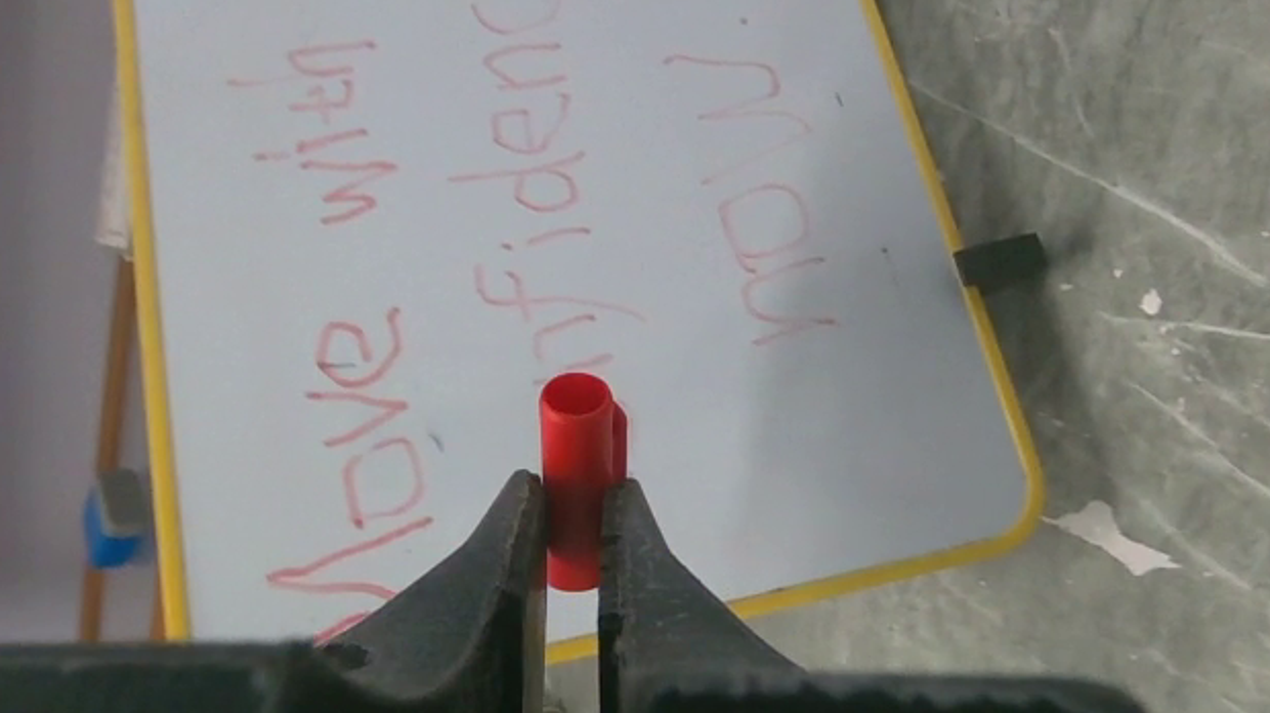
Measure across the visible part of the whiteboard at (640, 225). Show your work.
Real span ~ 27.6 cm
Opposite edges: (140, 267), (940, 201)
Span in the image = sqrt((940 - 140)**2 + (267 - 201)**2) = 803 px
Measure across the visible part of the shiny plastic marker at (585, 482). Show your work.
Real span ~ 1.1 cm
Opposite edges: (543, 482), (617, 482)
Span in the image = 617 - 543 = 74 px
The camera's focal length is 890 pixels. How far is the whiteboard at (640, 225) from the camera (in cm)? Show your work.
Depth = focal length * real span / span in the image = 890 * 27.6 / 803 = 30.6 cm
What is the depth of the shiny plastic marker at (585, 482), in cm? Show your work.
Depth = focal length * real span / span in the image = 890 * 1.1 / 74 = 13.2 cm
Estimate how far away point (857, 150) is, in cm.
32.7
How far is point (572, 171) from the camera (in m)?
0.309
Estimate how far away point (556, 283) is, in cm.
29.6
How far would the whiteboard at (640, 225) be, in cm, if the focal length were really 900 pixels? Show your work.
Depth = focal length * real span / span in the image = 900 * 27.6 / 803 = 30.9 cm
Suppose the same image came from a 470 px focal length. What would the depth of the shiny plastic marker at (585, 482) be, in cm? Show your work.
Depth = focal length * real span / span in the image = 470 * 1.1 / 74 = 7.0 cm
